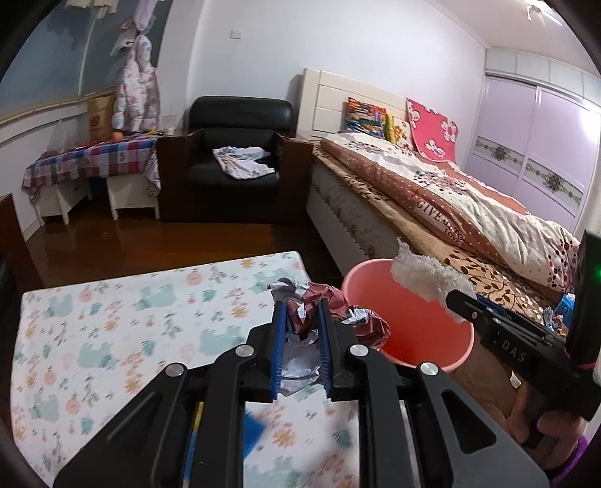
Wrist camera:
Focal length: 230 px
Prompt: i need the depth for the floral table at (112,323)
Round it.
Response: around 8 in

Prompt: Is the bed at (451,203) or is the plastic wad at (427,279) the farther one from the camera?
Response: the bed

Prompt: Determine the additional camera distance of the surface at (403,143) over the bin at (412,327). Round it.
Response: around 52 in

